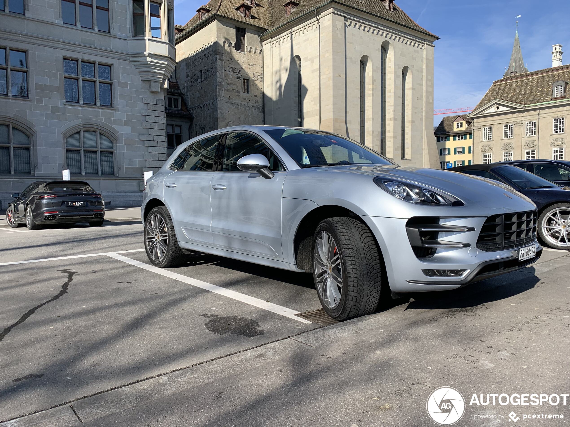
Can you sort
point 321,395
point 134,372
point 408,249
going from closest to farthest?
point 321,395, point 134,372, point 408,249

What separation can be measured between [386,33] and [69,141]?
29.5 m

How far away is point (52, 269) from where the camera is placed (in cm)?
629

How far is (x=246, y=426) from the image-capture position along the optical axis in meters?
2.09

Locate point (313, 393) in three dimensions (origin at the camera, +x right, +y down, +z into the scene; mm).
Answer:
(143, 902, 2393)

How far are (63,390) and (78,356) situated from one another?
1.81 ft

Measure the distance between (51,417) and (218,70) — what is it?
138 ft

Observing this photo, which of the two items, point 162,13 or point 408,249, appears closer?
point 408,249

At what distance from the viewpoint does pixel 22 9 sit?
2267cm

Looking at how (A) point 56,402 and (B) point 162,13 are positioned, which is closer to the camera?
(A) point 56,402

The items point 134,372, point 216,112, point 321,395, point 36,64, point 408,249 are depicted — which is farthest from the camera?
point 216,112

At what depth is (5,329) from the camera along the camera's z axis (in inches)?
145

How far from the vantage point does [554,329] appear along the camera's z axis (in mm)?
3326

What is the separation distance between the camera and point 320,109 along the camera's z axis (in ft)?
128

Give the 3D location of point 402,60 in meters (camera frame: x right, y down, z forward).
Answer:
(10.70, -13.95, 43.69)

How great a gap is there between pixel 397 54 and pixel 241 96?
14640mm

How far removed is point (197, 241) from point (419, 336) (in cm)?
297

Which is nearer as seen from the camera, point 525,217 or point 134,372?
point 134,372

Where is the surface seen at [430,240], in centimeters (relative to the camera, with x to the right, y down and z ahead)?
(104, 19, 340)

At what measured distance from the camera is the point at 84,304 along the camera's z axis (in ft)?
14.6

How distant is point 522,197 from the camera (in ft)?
13.8

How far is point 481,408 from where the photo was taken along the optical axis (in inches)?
86.8

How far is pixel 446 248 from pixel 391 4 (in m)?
48.4
